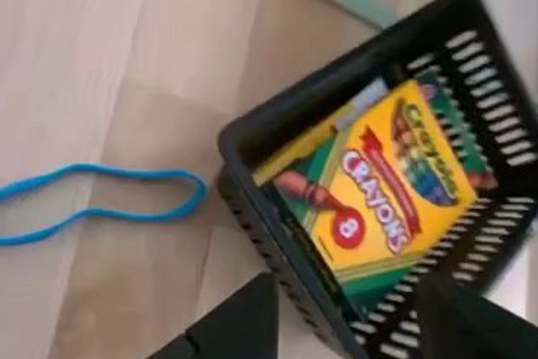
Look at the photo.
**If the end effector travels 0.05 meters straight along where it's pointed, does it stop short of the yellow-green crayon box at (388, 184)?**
Yes

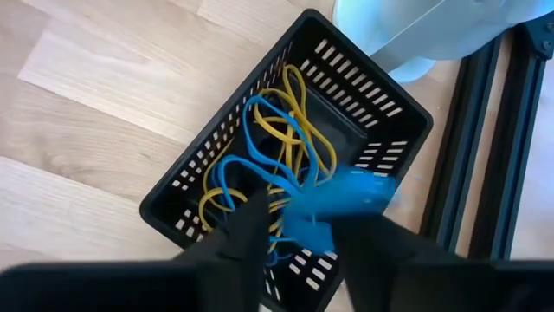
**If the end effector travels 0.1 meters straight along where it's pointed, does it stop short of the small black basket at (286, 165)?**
No

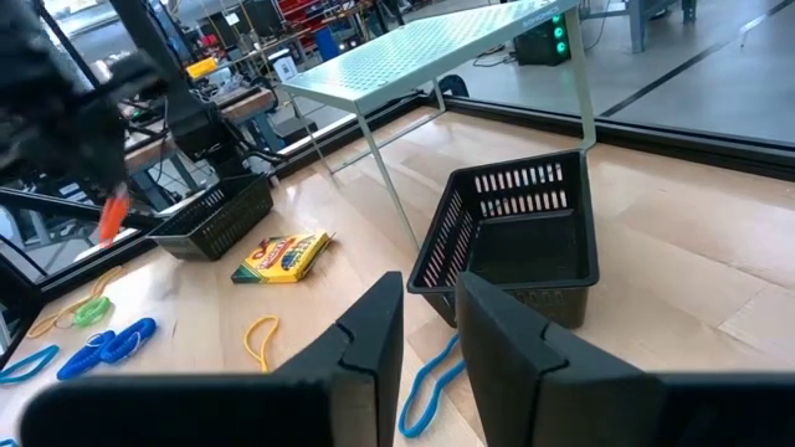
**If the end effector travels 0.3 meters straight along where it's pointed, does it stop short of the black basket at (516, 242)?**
No

